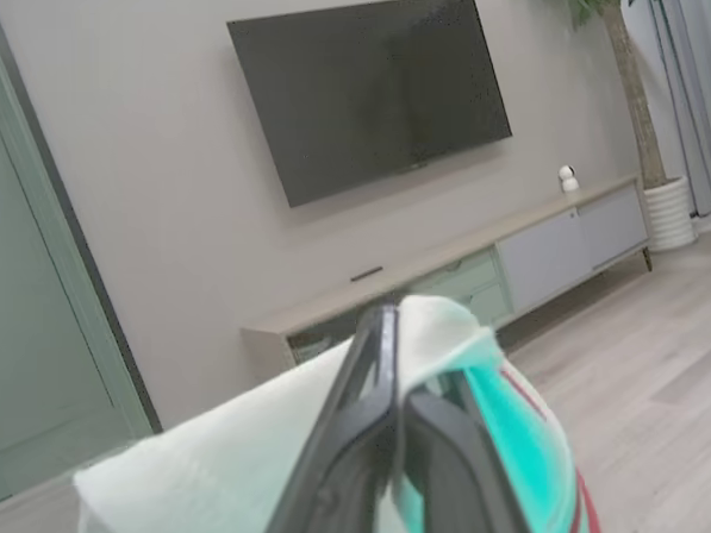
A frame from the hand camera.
Question: At which pixel can you see a dark TV, and how far away, in m? Not visible? Then just say 'can't see it'.
Answer: x=370, y=92, 2.5 meters

Question: What's the spatial distance between the spot at pixel x=234, y=35 and the spot at pixel x=430, y=250 (m)?
Answer: 1.2 meters

